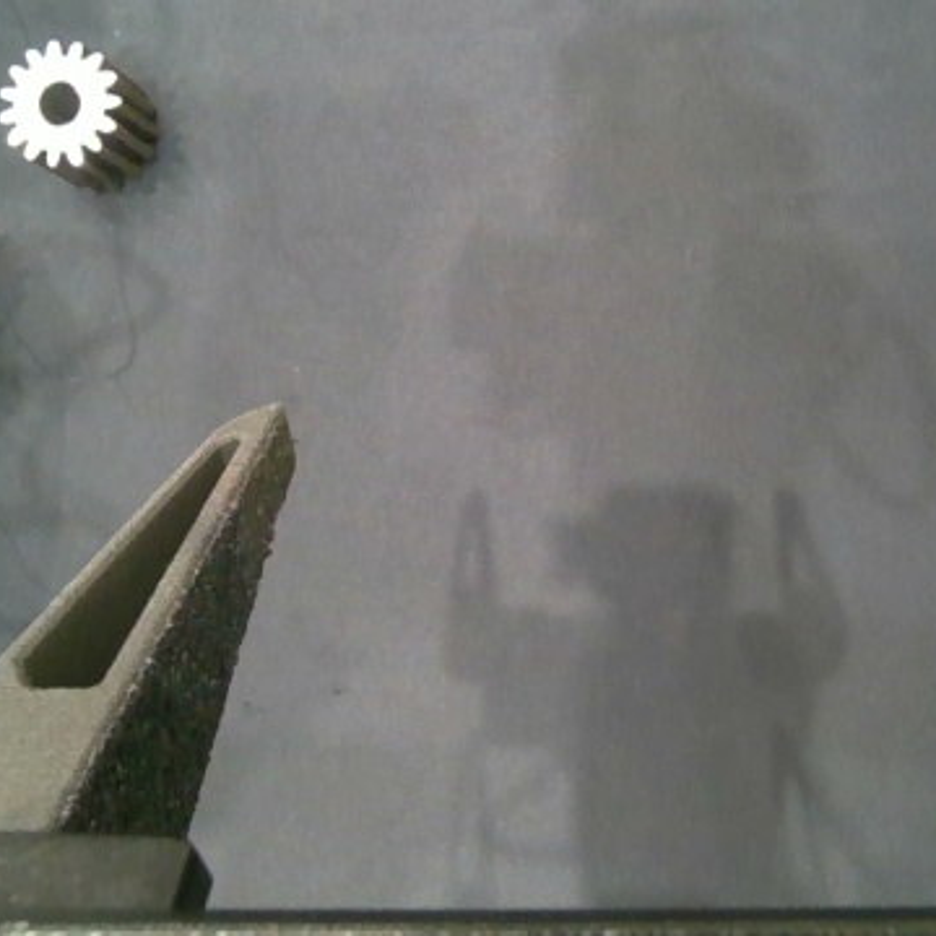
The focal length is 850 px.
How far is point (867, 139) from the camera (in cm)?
28.1
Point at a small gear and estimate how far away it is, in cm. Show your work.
Location: (79, 118)
Endpoints: (51, 171), (108, 63)
Size in pixels = √((108 − 51)² + (171 − 63)²) = 122 px
True size ≈ 4.0 cm
Depth = focal length × true size ÷ size in pixels = 850 × 4.0 ÷ 122 = 27.9 cm
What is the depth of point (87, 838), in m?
0.065
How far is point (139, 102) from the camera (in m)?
0.292
